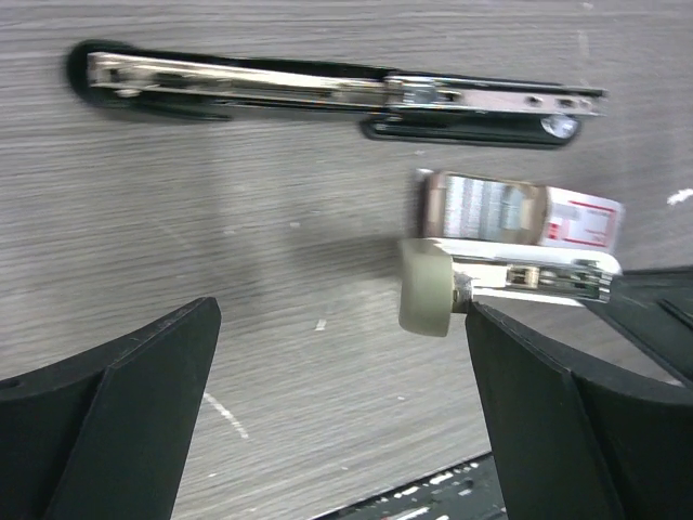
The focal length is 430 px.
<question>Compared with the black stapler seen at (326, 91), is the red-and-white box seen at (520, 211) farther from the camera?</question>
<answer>Yes.</answer>
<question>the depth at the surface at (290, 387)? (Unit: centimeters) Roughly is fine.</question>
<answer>24 centimeters.</answer>
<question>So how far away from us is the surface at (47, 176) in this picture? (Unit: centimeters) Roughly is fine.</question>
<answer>19 centimeters.</answer>
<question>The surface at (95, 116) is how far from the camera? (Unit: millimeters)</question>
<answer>191 millimeters.</answer>
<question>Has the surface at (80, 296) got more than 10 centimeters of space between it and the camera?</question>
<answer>Yes.</answer>
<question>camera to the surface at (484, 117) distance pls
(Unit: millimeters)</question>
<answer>250 millimeters.</answer>
